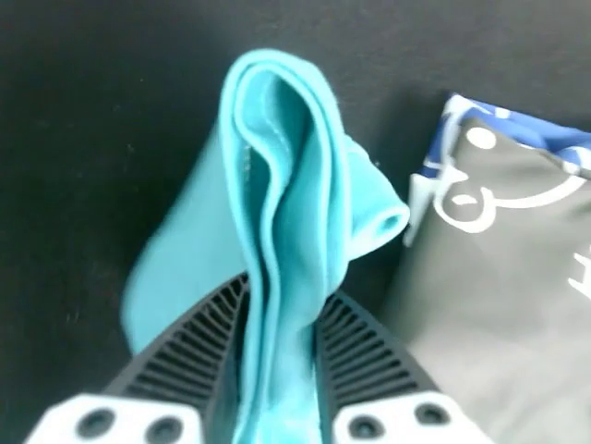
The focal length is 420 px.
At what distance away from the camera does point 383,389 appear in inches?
3.34

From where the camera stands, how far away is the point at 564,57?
26.5cm

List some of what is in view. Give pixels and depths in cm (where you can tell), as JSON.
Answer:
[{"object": "grey shirt", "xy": [500, 295], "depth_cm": 19.3}, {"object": "teal shirt", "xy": [285, 157]}]

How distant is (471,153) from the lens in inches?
7.99

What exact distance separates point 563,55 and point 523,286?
166 millimetres

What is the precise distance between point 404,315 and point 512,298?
4.9 centimetres

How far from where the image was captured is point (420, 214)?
211 millimetres

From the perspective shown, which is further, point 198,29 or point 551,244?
point 198,29

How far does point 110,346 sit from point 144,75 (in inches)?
6.42

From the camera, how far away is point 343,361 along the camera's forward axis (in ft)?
0.308

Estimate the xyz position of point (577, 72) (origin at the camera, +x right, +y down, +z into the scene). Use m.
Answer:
(0.182, -0.091, 0.266)

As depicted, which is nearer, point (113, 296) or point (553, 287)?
point (553, 287)

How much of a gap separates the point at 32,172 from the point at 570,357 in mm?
301

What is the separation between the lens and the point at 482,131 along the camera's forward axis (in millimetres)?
203

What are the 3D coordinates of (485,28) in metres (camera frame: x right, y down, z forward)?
(0.122, -0.117, 0.263)

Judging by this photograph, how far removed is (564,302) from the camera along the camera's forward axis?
19.1cm

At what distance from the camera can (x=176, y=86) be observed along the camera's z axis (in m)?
0.255
